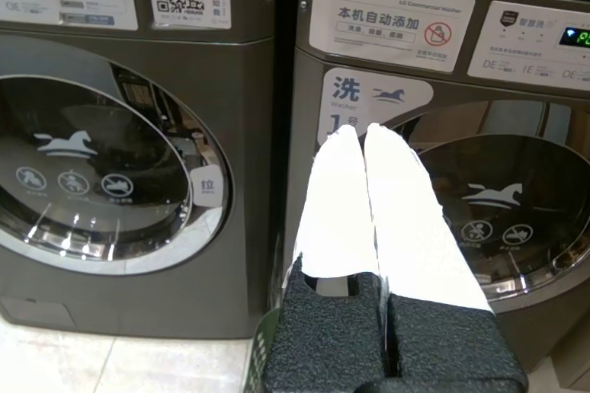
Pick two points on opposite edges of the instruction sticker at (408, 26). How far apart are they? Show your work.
Real size ≈ 19.3 cm
Edges: (311, 9), (463, 36)
Apparent size = √((463 - 311)² + (36 - 9)²) = 154 px
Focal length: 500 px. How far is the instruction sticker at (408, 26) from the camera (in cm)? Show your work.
Distance from the camera = focal length × real size / apparent size = 500 × 19.3 / 154 = 62.7 cm
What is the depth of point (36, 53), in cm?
69.2
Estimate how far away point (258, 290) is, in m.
1.152
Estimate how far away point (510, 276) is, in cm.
98.4
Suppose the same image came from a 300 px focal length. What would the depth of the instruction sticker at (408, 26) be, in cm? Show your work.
Distance from the camera = focal length × real size / apparent size = 300 × 19.3 / 154 = 37.6 cm
